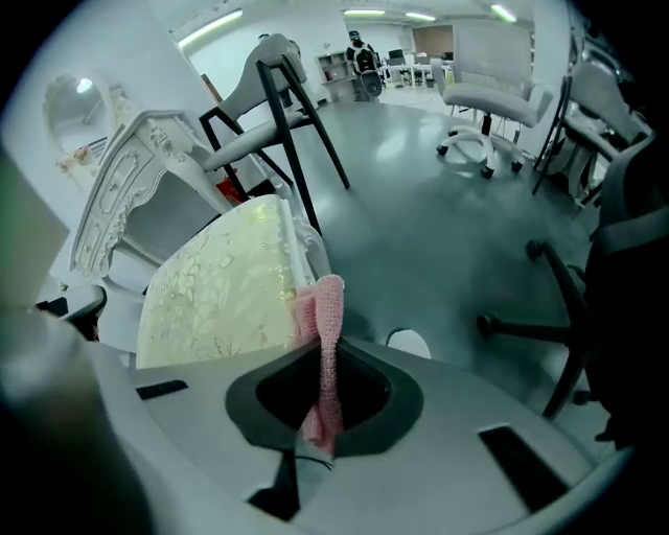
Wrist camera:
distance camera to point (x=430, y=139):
87.2cm
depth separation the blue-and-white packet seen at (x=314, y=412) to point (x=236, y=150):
Not in this picture
